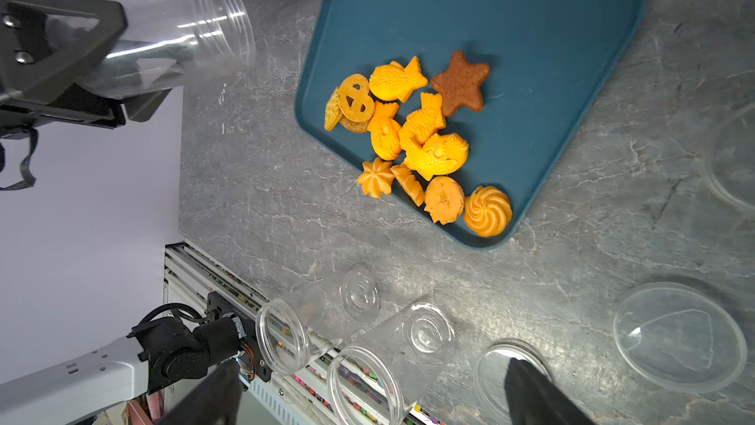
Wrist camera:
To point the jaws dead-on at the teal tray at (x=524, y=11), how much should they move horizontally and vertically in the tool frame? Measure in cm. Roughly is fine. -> Right by 12 cm; up by 11 cm
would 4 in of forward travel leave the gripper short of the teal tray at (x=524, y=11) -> Yes
